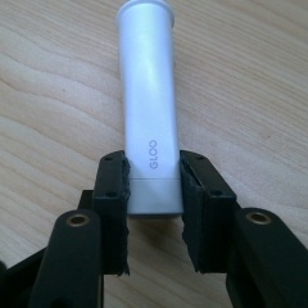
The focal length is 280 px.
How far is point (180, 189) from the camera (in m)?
0.089
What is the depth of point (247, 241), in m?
0.061
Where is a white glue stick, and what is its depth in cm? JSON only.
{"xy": [149, 97], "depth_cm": 9.3}
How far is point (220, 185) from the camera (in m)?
0.076
